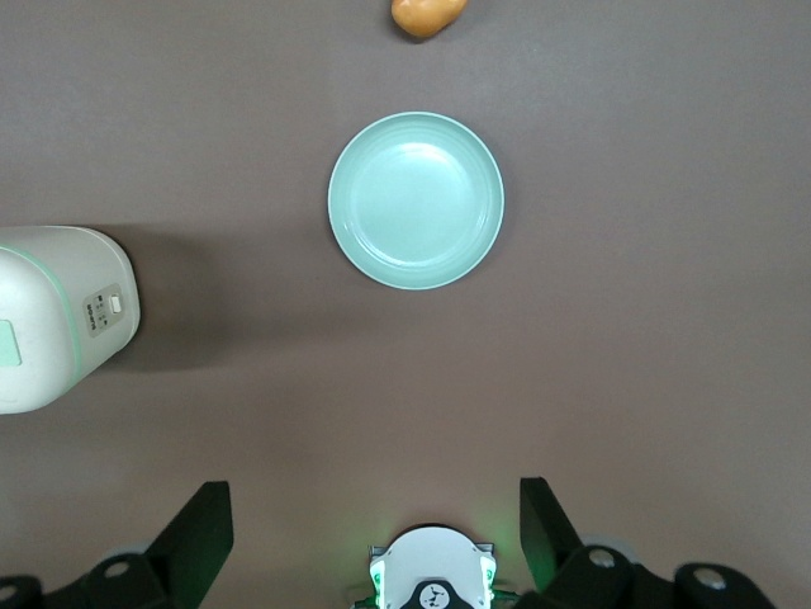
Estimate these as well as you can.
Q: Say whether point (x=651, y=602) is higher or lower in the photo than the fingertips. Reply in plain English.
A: Point (x=651, y=602) is lower in the photo.
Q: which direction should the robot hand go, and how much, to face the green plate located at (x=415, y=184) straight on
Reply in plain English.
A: To point right at the green plate, I need to shift 1.2 cm to the right and 13.8 cm up.
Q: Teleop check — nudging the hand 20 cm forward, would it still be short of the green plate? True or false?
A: True.
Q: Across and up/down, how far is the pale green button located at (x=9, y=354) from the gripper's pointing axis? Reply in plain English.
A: The sideways and vertical offset from the gripper's axis to the pale green button located at (x=9, y=354) is 35.0 cm to the left and 2.6 cm down.
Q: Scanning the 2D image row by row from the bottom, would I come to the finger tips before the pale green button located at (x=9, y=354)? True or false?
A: True.
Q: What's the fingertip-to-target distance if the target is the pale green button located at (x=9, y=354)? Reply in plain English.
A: The gap from the gripper tips to the pale green button located at (x=9, y=354) is around 44.6 cm.
